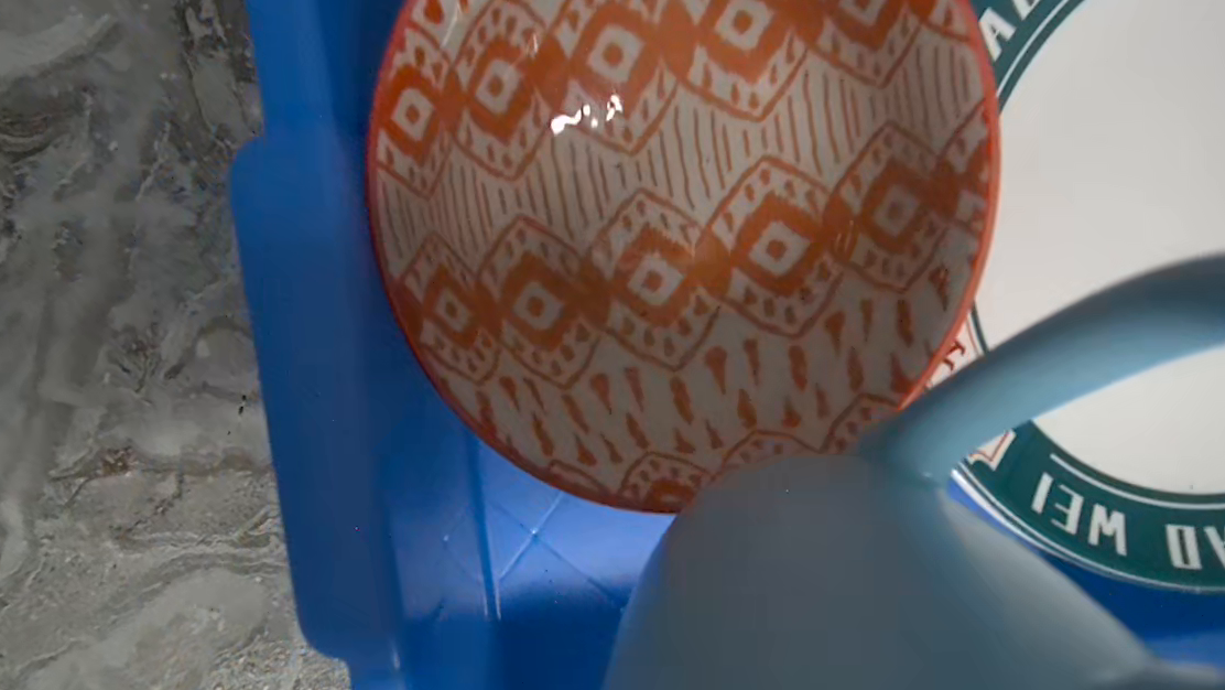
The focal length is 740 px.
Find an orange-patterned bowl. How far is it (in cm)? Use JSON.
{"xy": [685, 142], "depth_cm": 15.0}
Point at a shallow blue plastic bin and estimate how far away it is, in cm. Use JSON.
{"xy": [407, 500], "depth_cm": 15.3}
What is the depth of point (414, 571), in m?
0.152
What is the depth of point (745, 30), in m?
0.143
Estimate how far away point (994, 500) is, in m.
0.193
